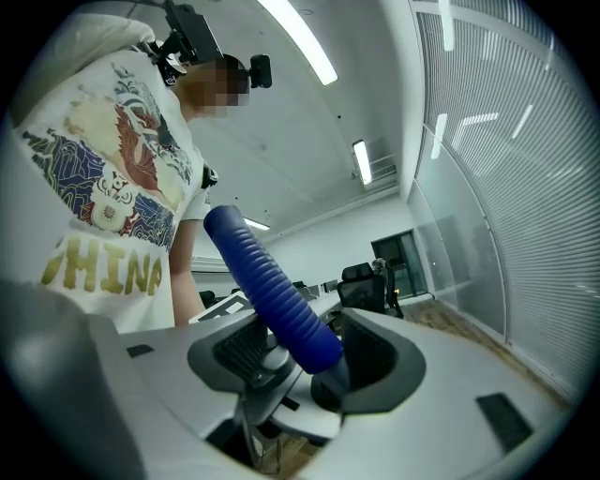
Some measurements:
**Is the distance from the camera to the spot at <282, 181> smaller than the distance from the camera to the spot at <295, 132>?**
No

**Is the distance from the camera to the spot at <351, 113> smaller than the distance from the camera to the spot at <278, 157>?**
Yes

**Is the distance from the camera to the spot at <313, 202> smaller than the distance from the camera to the spot at <275, 234>?**
Yes

**How far apart, point to point, are the spot at <275, 234> and the spot at <313, 202>? Roughly is fine.**
About 1.8 m

**What's the z-distance of the spot at <327, 273> from the camera? Roughly is fine.**
About 4.2 m

